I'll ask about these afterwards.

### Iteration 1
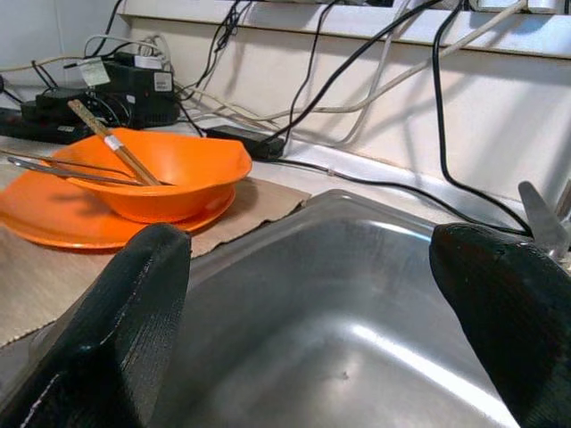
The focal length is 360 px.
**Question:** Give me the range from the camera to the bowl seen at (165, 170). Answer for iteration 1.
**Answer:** About 43.3 cm.

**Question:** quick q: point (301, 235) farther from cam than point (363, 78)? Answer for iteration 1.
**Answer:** No.


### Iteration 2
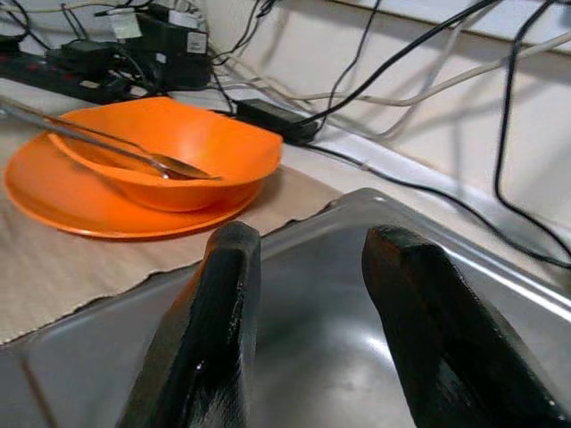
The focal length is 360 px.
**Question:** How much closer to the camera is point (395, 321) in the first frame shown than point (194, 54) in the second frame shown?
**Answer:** 22.1 cm.

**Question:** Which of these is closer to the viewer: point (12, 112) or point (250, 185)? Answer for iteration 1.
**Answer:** Point (250, 185).

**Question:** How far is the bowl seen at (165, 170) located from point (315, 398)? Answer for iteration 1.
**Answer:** About 31.8 cm.

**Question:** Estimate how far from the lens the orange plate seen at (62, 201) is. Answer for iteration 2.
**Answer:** About 30.0 cm.

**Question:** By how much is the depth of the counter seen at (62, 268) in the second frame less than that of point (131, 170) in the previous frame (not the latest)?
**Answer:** 15.1 cm.

